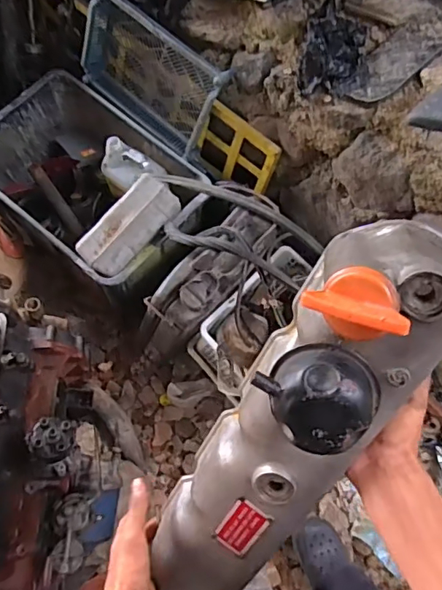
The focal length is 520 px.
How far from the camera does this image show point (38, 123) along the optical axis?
149.1cm

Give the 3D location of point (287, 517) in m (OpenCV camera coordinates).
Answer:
(0.060, 0.202, 0.471)

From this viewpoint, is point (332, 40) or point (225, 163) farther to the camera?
point (225, 163)

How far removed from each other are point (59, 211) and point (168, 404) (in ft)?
2.132

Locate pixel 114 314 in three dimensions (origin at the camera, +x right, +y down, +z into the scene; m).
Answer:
(-0.330, 0.060, 1.598)

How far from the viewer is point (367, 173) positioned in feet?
3.797

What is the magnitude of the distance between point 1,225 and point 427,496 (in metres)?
1.236

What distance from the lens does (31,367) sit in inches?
40.89

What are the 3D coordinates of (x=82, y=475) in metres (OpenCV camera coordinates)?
(-0.299, 0.388, 1.102)

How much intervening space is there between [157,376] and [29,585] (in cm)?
69.4

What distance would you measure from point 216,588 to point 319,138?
968 millimetres

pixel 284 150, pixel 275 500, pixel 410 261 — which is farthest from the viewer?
pixel 284 150

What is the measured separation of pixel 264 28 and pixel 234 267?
54.7 cm

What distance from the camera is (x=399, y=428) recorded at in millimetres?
446

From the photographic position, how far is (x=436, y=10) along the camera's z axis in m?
1.155

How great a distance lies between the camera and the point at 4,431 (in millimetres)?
938

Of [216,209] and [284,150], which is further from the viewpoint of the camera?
[216,209]

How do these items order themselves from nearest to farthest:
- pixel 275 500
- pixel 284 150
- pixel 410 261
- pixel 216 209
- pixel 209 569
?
pixel 410 261
pixel 275 500
pixel 209 569
pixel 284 150
pixel 216 209

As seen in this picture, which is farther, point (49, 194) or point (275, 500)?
point (49, 194)

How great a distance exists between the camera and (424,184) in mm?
1099

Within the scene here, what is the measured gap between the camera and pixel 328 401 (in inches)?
14.35

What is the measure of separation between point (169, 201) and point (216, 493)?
88.1cm

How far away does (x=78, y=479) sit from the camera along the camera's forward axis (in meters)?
1.091
